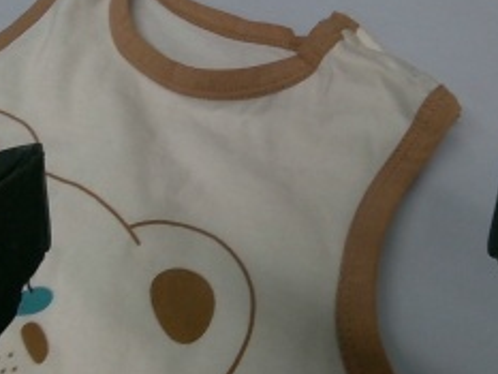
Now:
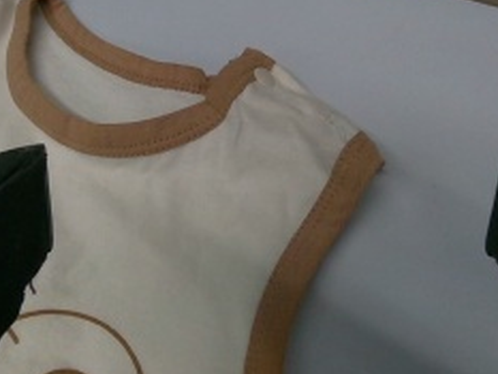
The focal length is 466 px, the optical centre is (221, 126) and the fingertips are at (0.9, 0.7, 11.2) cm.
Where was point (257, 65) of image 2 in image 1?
[344, 26]
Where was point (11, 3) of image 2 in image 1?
out of view
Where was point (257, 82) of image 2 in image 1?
[345, 41]
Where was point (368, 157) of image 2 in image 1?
[449, 105]
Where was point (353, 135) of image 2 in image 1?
[435, 87]
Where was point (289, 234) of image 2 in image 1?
[375, 168]
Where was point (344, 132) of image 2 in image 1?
[426, 84]
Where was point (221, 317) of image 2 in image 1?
[317, 232]
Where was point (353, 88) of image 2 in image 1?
[430, 50]
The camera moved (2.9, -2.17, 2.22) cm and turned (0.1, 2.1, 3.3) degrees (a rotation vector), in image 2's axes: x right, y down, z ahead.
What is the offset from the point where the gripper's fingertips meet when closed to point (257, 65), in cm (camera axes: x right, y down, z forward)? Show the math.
In image 1: (344, 26)
Lens distortion: small
With the camera's turn undone = (344, 26) rotated by (-0.1, -2.1, -3.3) degrees = (320, 21)
Disparity in x = 320 − 257 = 63 px
Pixels from centre = 320 − 221 = 99 px
Depth = (focal length × move right − pixels from centre × move ahead) ÷ disparity = (466 × 2.9 − 99 × 2.22) ÷ 63 = (1351.4 − 219.78) ÷ 63 = 1131.62 ÷ 63 = 18.0 cm
Right of the camera = (x − centre x) × depth ÷ focal length = (257 − 221) × 18.0 ÷ 466 = 1.4 cm
Down from the camera = (y − centre y) × depth ÷ focal length = (65 − 126) × 18.0 ÷ 466 = -2.4 cm
Offset = (right, down, depth) − fingertips = (1.4, -2.4, 18.0) − (0.9, 0.7, 11.2) = (0.5, -3.1, 6.8) cm
If I closed now, would that point be between the fingertips? no
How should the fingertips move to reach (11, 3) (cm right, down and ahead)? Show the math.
In image 1: out of view, so can't triangulate
Depth ≈ 22.1 cm
Right of the camera = (x − centre x) × depth ÷ focal length = (11 − 221) × 22.1 ÷ 466 = -10.0 cm
Down from the camera = (y − centre y) × depth ÷ focal length = (3 − 126) × 22.1 ÷ 466 = -5.8 cm
Offset = (right, down, depth) − fingertips = (-10.0, -5.8, 22.1) − (0.9, 0.7, 11.2) = (-10.9, -6.5, 10.9) cm
If I closed now, would that point be between the fingertips? no
